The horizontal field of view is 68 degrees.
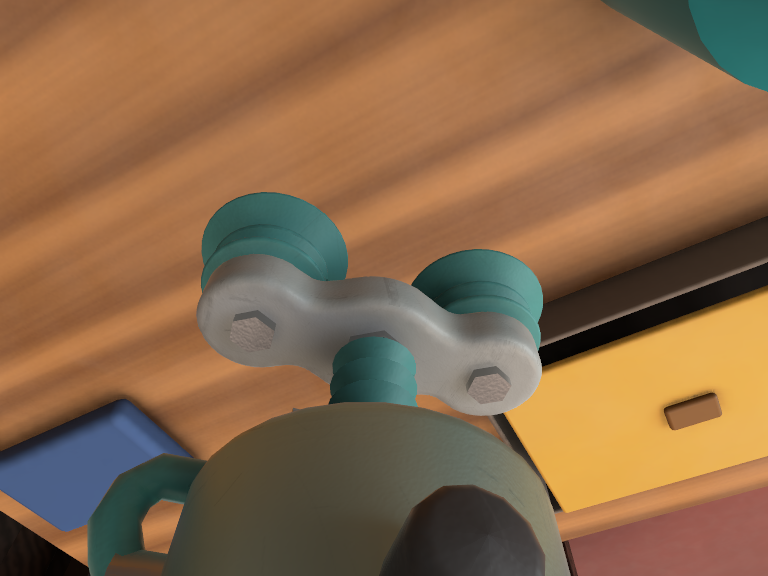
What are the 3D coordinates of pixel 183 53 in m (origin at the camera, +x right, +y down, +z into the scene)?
(-0.075, -0.087, 0.214)

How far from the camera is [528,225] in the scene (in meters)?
0.25

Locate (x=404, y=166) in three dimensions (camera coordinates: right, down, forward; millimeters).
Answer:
(9, -51, 239)

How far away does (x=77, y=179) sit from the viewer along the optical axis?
243 millimetres

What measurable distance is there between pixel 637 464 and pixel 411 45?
23.3 centimetres

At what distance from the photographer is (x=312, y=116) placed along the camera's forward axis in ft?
0.74

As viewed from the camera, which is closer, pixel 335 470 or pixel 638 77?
pixel 335 470

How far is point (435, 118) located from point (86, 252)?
0.17 m

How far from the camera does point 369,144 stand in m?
0.23

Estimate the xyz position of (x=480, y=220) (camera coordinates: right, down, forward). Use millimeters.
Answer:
(43, -30, 253)

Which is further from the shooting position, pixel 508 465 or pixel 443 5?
pixel 443 5

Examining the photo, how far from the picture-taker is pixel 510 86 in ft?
0.72

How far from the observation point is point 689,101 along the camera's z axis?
222mm

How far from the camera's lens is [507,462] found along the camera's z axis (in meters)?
0.07

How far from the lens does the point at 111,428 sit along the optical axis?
0.31m

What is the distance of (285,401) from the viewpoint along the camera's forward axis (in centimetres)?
32.0

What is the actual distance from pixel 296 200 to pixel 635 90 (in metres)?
0.16

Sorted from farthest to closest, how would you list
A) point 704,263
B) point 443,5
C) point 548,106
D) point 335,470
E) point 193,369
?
1. point 193,369
2. point 704,263
3. point 548,106
4. point 443,5
5. point 335,470

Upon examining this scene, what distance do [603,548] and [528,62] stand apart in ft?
6.20

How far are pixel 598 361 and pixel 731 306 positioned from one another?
57 mm

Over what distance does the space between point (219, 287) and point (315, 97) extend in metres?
0.14

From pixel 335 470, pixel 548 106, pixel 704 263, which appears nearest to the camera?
pixel 335 470

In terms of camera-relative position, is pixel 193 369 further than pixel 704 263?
Yes
